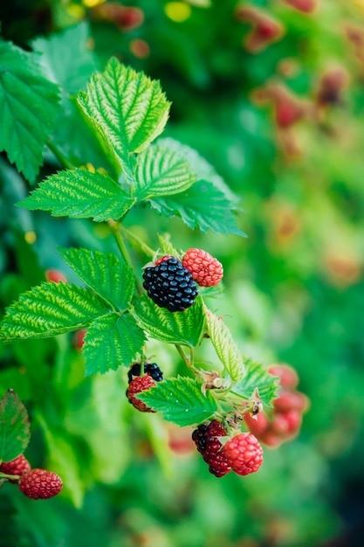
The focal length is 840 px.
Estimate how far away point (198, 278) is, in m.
0.331
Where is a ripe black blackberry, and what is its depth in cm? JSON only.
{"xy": [170, 285], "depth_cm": 31.5}
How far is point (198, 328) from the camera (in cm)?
33.1
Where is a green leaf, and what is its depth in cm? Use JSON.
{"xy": [80, 196], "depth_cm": 33.0}
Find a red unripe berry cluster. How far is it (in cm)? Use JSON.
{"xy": [281, 411], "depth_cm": 44.7}
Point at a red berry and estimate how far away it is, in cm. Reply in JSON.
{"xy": [212, 446], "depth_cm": 32.1}
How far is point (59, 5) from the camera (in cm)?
51.7
